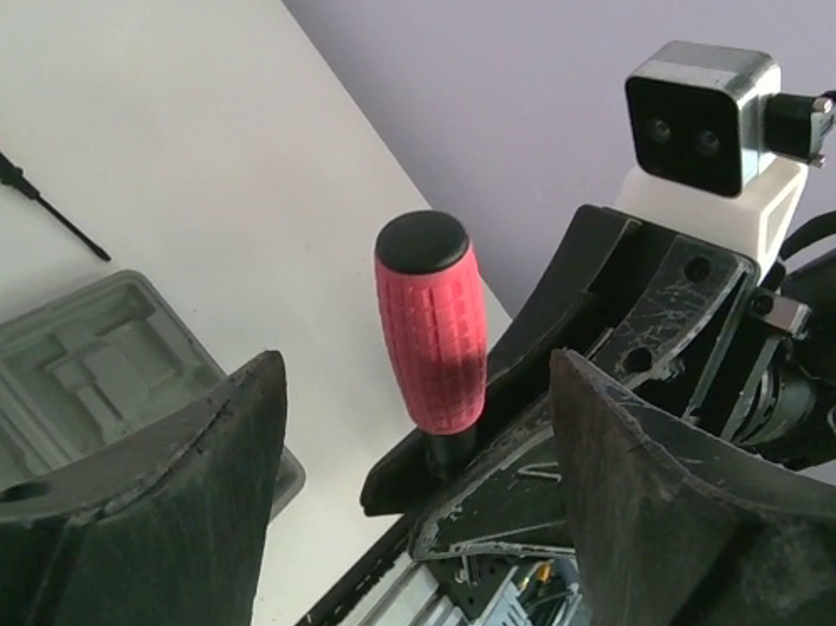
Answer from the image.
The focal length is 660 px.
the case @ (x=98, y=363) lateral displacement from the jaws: 21.0 cm left
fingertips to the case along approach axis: 15.3 cm
